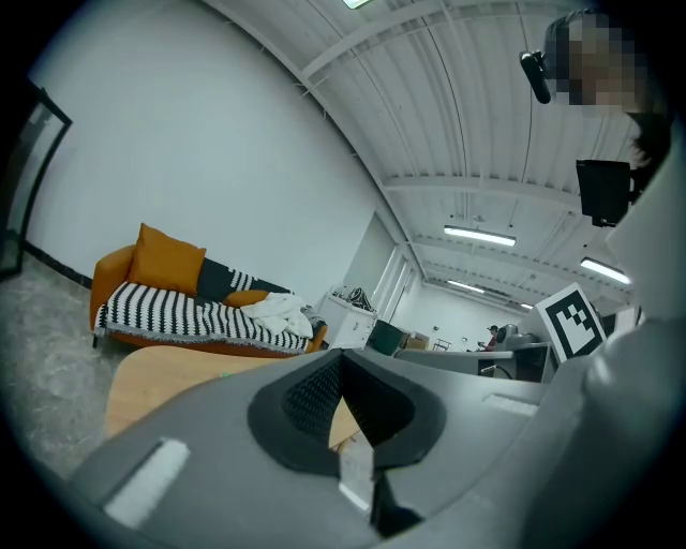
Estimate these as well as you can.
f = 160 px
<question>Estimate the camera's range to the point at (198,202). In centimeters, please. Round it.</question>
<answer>Approximately 97 centimeters.</answer>
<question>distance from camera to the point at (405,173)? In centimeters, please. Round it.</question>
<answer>Approximately 210 centimeters.</answer>
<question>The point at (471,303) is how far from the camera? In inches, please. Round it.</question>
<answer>Approximately 159 inches.</answer>
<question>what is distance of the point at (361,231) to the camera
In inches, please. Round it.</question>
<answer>Approximately 99 inches.</answer>
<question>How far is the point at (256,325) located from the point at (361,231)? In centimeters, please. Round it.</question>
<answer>Approximately 201 centimeters.</answer>
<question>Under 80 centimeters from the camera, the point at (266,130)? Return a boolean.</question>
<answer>False</answer>
